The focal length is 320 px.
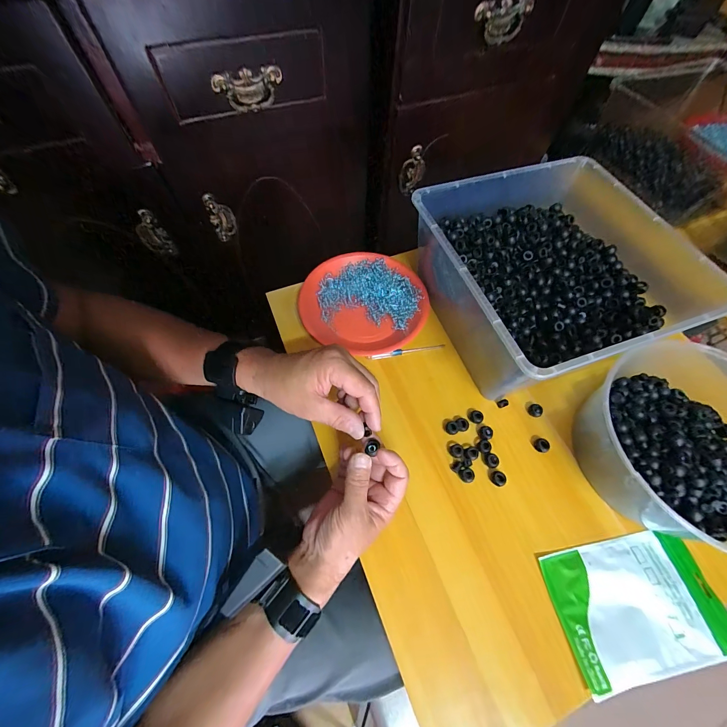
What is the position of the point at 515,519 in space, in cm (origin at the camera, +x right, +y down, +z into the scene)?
(18.0, 18.4, 37.2)

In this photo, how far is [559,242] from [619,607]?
46.1 cm

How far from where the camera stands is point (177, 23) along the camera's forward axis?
35.1cm

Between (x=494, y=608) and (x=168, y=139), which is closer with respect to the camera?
(x=494, y=608)

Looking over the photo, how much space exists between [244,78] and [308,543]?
57.2 cm

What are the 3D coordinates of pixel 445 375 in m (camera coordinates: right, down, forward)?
(0.120, 0.018, 0.460)

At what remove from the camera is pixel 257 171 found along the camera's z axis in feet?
1.70

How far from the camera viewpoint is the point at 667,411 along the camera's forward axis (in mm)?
382

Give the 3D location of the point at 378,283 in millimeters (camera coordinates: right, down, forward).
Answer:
(24, -130, 513)

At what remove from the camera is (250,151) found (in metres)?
0.49

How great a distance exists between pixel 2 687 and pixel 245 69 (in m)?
0.59

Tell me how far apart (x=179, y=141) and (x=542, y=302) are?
57.3 centimetres

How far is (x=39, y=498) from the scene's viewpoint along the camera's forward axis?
0.18 meters

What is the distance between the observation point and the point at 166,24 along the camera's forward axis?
0.34m

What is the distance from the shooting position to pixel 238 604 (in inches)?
11.27

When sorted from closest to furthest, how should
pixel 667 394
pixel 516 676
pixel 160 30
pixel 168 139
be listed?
pixel 516 676
pixel 160 30
pixel 667 394
pixel 168 139

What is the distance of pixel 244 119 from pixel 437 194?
0.30m

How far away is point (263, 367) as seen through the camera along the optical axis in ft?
1.03

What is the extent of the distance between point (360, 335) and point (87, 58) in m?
0.46

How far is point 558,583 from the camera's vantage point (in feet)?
1.13

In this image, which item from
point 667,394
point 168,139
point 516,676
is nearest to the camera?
point 516,676

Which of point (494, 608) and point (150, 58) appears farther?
point (150, 58)

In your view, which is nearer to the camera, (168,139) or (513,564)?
(513,564)
